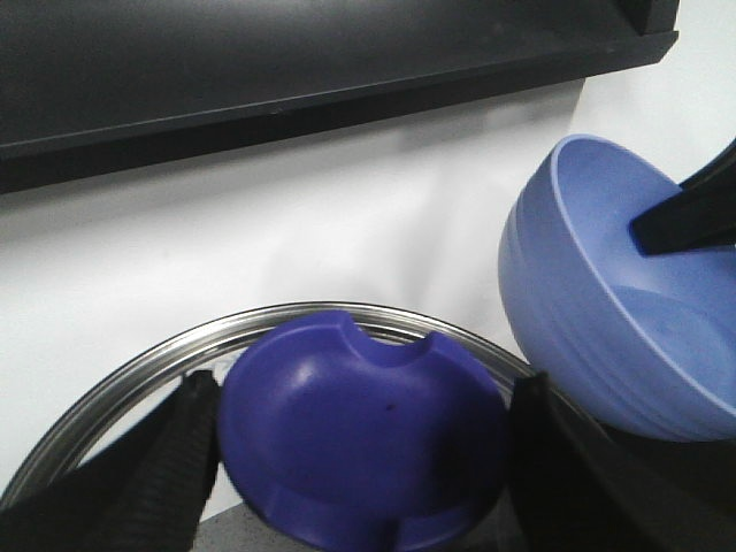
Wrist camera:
**Question:** Work out how much farther pixel (322,114) lies from the camera than the dark blue notched lid near (362,437) does. Answer in a sentence.
**Answer:** It's 19.8 cm farther away.

**Question:** Please tell me the depth of pixel (202,60) as seen from the camera. Answer in a sentence.
**Answer:** That's 29.0 cm.

**Question:** Tell me how far it is between the dark blue notched lid near (362,437) and pixel (569,370). Tell me briefly.
**Answer:** Best guess: 10.1 cm.

**Question:** Give me the direct distance from pixel (358,391) to pixel (322,114). Tell me briefly.
**Answer:** About 22.2 cm, straight-line.

**Question:** From the camera, how far is pixel (69,281)? Tell me briefly.
**Answer:** About 33.7 cm from the camera.

**Question:** Determine whether pixel (569,370) is positioned farther from the camera than pixel (630,46).
**Answer:** Nope.

**Question:** If I drew a straight line from pixel (630,46) to pixel (355,121), how long would it be? Tell me briefly.
**Answer:** Roughly 22.0 cm.

**Question:** Of pixel (355,121) and pixel (358,391), which sits deeper in the scene? Answer in a sentence.
**Answer:** My answer is pixel (355,121).

